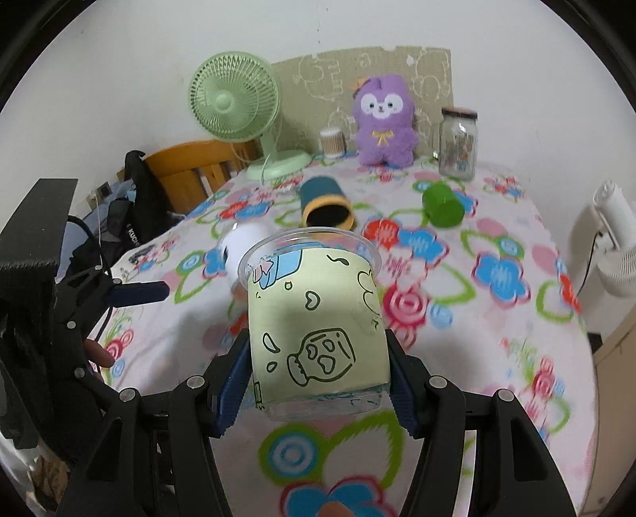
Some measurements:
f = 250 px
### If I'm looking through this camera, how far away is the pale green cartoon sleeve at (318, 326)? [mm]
91 mm

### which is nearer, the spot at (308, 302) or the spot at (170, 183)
the spot at (308, 302)

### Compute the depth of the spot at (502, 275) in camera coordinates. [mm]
225 mm

